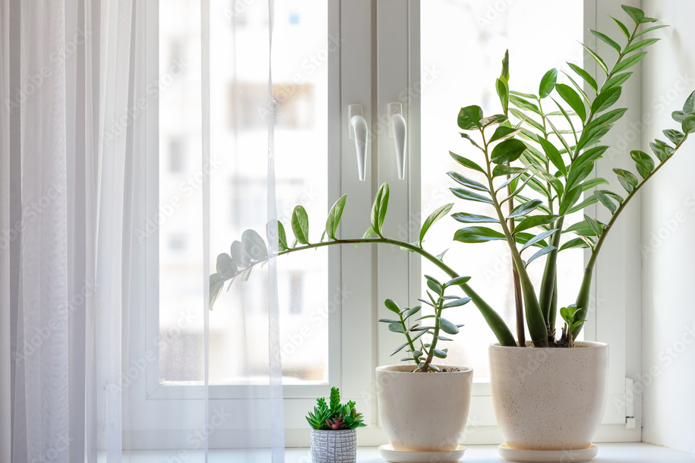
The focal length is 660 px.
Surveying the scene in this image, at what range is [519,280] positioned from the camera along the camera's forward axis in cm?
122

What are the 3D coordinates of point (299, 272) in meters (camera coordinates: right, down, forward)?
(-0.10, 0.08, 1.31)

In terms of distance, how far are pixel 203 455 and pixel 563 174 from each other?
774 mm

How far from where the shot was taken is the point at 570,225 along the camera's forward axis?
1.35 meters

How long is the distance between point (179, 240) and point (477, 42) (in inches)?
29.2

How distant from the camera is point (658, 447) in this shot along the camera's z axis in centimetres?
132

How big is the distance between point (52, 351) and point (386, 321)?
1.81 ft

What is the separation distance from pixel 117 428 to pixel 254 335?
25cm

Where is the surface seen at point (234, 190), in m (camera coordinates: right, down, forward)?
(-0.18, -0.07, 1.06)

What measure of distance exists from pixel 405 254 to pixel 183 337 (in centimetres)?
49

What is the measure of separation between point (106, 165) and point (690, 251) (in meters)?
1.07

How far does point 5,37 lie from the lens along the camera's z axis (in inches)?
41.7

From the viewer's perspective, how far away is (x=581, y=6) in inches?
54.8

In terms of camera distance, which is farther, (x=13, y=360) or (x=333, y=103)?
(x=333, y=103)

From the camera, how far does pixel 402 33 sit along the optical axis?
1347mm

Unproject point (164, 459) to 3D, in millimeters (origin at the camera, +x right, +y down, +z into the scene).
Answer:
(-286, 357, 1031)

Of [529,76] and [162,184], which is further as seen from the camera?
[529,76]

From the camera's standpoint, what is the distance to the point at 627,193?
4.60 feet

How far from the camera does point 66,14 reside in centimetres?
106

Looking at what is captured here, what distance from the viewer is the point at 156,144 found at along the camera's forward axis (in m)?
1.05

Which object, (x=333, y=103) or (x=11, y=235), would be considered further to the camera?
(x=333, y=103)
